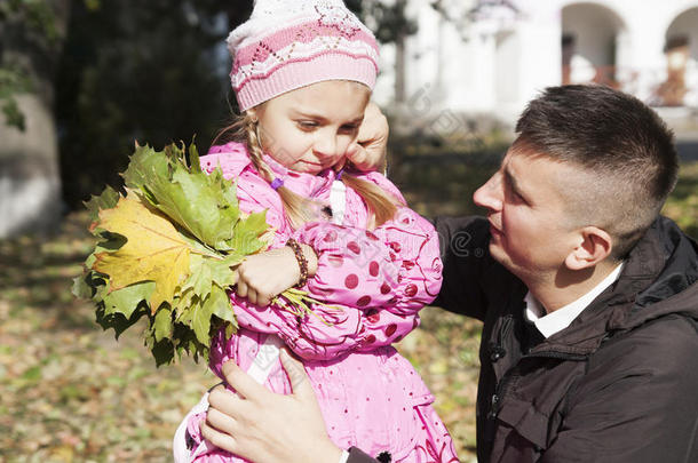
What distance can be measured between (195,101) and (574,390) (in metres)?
11.0

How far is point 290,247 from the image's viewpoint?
2121 mm

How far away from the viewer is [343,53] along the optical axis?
2305 millimetres

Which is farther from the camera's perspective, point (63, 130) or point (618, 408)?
point (63, 130)

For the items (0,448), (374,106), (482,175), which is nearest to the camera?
(374,106)

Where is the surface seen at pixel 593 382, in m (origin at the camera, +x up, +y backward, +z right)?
(-0.42, -2.12, 0.68)

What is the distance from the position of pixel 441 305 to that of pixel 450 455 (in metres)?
0.74

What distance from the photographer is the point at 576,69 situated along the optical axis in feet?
98.7

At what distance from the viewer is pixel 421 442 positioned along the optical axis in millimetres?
2395

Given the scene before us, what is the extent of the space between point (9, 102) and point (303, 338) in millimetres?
5021

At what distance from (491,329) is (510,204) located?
48cm

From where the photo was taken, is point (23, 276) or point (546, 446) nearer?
point (546, 446)

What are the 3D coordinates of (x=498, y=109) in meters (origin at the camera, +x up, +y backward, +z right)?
(4.24, -26.47, 5.17)

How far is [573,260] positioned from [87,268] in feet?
4.76

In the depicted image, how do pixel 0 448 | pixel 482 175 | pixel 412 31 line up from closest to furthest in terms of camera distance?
pixel 0 448
pixel 412 31
pixel 482 175

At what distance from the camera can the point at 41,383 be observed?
5898 millimetres

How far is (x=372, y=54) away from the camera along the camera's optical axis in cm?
242

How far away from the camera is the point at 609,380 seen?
208 centimetres

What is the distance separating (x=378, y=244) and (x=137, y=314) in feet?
2.36

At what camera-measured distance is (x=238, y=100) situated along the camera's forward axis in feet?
7.90

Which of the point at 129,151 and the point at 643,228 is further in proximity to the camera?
the point at 129,151

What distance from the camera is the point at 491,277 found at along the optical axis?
2896 mm

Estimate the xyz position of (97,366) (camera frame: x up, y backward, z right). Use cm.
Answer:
(-110, -623, -205)
